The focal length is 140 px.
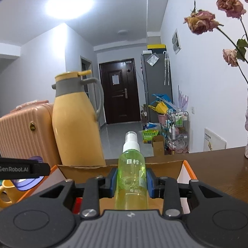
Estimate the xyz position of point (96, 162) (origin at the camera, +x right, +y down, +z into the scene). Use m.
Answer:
(-0.083, 0.113, 0.405)

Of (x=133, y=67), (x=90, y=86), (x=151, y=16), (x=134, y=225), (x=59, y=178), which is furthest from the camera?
(x=133, y=67)

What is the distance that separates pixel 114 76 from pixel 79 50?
5.411 feet

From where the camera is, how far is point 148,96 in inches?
111.29

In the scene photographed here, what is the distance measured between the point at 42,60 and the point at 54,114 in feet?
9.474

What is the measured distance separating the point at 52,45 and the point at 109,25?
139.8 cm

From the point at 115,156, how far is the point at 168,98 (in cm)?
137.6

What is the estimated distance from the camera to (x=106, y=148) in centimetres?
280.9

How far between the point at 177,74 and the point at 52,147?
87.90 inches

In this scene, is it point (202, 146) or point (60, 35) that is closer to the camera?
point (202, 146)

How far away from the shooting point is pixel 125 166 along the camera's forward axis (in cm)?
13.0

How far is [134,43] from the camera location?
3938mm

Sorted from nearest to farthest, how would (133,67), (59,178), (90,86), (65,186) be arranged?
(65,186) → (59,178) → (90,86) → (133,67)

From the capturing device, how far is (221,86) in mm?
882

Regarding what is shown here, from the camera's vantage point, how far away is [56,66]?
2435 mm

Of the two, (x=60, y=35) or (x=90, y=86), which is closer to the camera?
(x=60, y=35)

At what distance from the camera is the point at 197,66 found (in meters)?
1.268

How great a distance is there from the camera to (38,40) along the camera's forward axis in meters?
2.347

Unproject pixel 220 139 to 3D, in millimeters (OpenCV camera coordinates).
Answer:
(765, 108, 943)

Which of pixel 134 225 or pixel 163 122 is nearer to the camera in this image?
pixel 134 225

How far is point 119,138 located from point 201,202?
10.898ft

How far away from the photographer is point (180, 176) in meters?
0.285

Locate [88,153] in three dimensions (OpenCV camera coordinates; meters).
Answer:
(-0.102, 0.083, 0.390)
